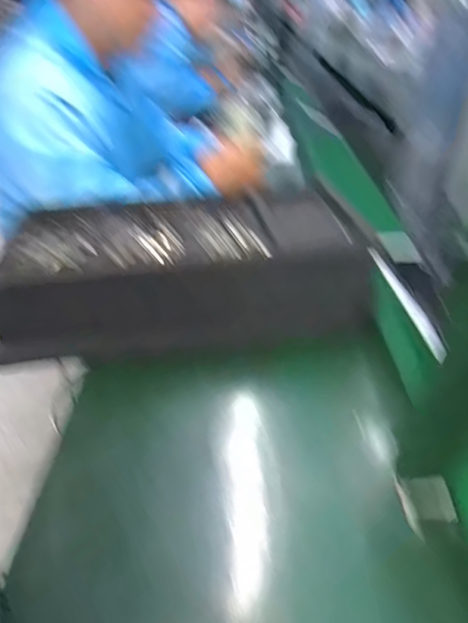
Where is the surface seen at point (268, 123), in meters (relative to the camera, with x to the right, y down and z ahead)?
(0.088, -0.482, 1.113)

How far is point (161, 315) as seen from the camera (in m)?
0.585

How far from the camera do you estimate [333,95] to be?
1.913m

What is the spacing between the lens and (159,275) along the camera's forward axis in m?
0.562

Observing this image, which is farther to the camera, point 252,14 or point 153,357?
point 252,14

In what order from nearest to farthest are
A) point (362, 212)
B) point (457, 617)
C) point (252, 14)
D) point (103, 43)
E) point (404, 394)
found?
point (457, 617) < point (404, 394) < point (103, 43) < point (362, 212) < point (252, 14)

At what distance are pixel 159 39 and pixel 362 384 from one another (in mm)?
920

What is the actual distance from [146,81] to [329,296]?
2.735 feet

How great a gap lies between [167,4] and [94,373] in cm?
86.3

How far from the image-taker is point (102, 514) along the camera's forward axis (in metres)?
0.381

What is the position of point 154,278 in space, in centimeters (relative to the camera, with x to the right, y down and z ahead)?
(-10.3, -4.3, 56.1)

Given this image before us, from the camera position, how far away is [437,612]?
36.9 cm

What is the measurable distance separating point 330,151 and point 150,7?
2.480ft

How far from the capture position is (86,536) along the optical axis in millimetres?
375

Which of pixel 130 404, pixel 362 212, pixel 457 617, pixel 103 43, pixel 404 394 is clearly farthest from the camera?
pixel 362 212

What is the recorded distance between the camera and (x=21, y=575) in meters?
0.355

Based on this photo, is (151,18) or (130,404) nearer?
(130,404)

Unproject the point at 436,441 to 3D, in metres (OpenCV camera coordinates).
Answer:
(0.189, 0.121, 0.417)

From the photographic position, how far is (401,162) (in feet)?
6.422

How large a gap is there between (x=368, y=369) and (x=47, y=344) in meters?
0.417

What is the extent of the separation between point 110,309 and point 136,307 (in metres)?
0.033

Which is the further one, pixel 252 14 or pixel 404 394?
pixel 252 14

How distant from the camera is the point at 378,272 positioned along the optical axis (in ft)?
2.198
